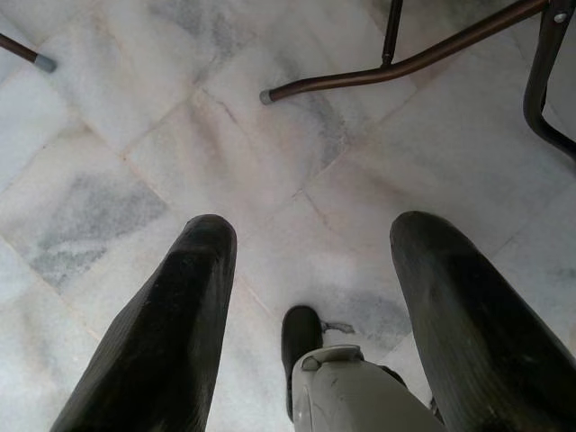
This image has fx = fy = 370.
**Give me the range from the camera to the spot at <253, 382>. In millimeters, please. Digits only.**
643

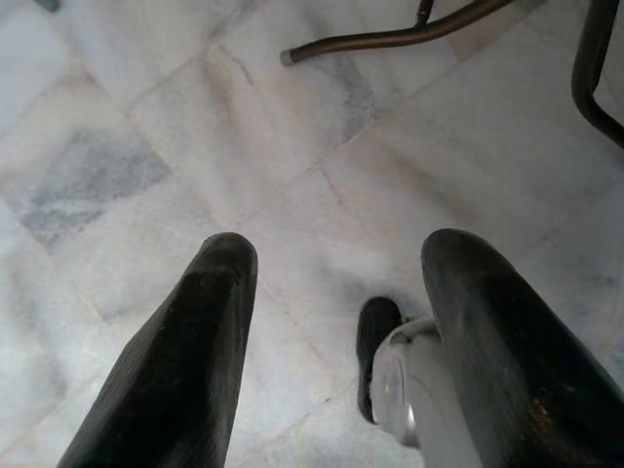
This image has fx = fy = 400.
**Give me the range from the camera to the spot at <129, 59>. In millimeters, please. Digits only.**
694

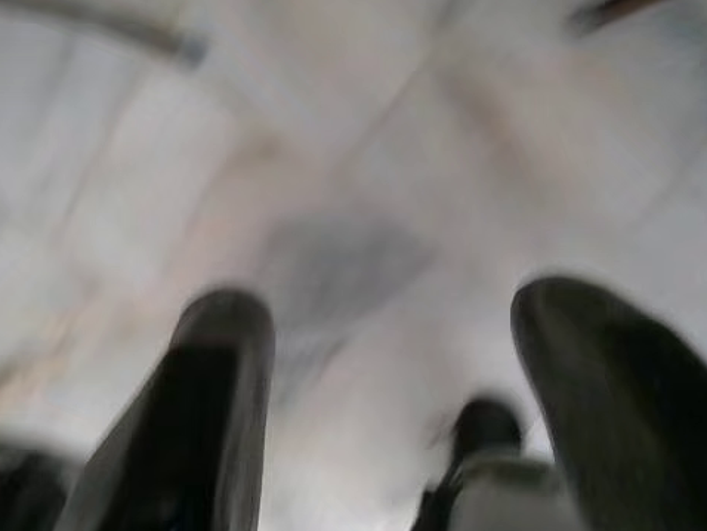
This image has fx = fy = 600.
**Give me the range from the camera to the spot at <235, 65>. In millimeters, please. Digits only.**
704

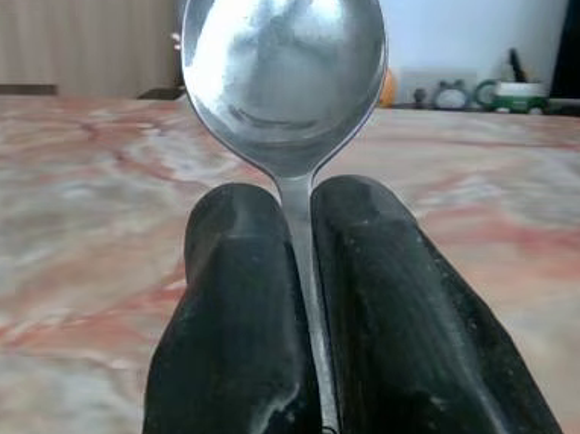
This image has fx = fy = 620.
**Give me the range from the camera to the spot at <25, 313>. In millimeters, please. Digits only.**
360

